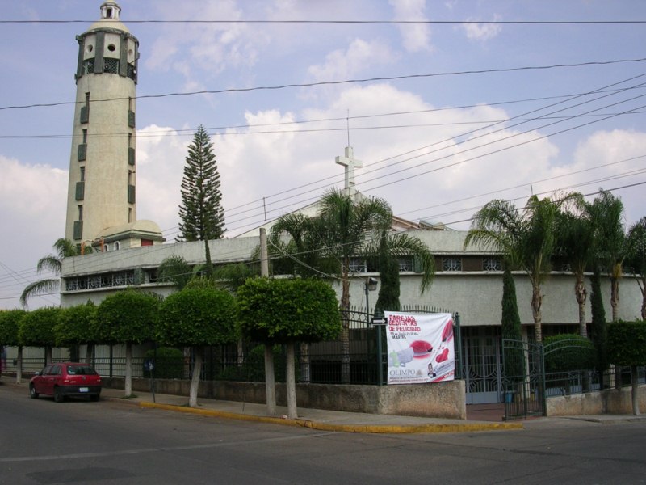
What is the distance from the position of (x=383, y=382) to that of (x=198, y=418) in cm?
542

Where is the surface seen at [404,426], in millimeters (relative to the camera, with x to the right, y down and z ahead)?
(1892, 4283, 14898)

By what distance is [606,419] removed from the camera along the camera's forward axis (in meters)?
19.0

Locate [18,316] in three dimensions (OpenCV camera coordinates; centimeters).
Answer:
(-1680, 408, 3531)

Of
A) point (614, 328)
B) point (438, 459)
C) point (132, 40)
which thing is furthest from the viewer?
point (132, 40)

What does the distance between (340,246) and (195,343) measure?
19.8 feet

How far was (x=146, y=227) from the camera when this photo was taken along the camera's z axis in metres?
45.9

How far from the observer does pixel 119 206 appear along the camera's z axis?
50469mm

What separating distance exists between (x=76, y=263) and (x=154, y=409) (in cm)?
2264

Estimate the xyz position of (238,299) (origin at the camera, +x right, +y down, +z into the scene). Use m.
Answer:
(-2.33, 1.57, 17.62)

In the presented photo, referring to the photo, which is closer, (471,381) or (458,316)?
(458,316)

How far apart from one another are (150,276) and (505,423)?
2479 centimetres

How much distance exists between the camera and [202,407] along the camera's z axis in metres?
20.1

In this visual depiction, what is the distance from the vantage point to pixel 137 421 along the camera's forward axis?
17219 mm

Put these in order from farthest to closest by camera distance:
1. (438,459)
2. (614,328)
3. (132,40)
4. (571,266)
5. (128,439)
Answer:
1. (132,40)
2. (571,266)
3. (614,328)
4. (128,439)
5. (438,459)

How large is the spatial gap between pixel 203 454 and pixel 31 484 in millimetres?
3192

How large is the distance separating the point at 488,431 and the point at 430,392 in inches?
82.7

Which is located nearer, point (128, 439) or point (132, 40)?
point (128, 439)

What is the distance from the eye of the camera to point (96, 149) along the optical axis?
164 ft

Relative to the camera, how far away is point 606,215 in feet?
82.8

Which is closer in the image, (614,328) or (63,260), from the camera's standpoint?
(614,328)

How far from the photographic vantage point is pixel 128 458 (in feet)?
35.5

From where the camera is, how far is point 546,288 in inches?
1134
